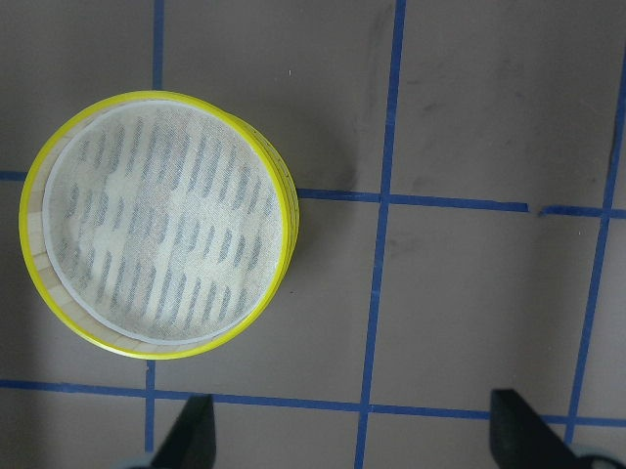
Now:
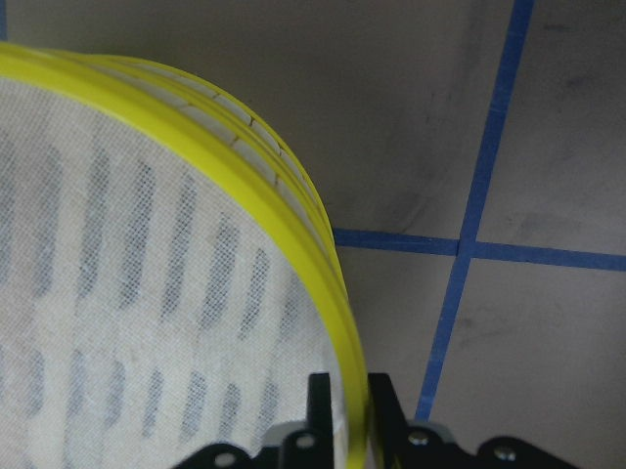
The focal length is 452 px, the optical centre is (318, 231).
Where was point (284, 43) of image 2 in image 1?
[282, 100]
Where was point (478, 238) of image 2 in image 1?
[391, 192]
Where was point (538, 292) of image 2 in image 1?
[431, 223]
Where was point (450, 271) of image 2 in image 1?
[378, 211]
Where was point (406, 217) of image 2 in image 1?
[350, 182]
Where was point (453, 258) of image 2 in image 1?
[378, 204]
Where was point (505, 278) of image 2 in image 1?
[410, 215]
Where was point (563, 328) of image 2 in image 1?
[451, 245]
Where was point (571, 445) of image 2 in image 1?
[475, 328]
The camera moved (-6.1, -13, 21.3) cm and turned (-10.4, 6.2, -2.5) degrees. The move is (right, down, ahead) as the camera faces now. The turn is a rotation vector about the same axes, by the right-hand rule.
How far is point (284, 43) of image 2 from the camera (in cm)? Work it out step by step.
In image 1: (282, 100)
Lens distortion: small
With the camera's turn undone = (282, 100) rotated by (10.4, -6.2, 2.5) degrees = (236, -1)
Shift in x = 236 − 284 = -48 px
Pixels from centre = 236 − 318 = -82 px
Depth = (focal length × move right − pixels from centre × move ahead) / shift = (452 × (-6.1) − (-82) × 21.3) / (-48) = (-2757.2 − (-1746.6)) / (-48) = -1010.6 / (-48) = 21.1 cm
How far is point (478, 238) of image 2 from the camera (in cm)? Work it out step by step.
In image 1: (391, 192)
Lens distortion: small
With the camera's turn undone = (391, 192) rotated by (10.4, -6.2, 2.5) degrees = (346, 110)
Shift in x = 346 − 478 = -132 px
Pixels from centre = 346 − 318 = 28 px
Depth = (focal length × move right − pixels from centre × move ahead) / shift = (452 × (-6.1) − 28 × 21.3) / (-132) = (-2757.2 − 596.4) / (-132) = -3353.6 / (-132) = 25.4 cm
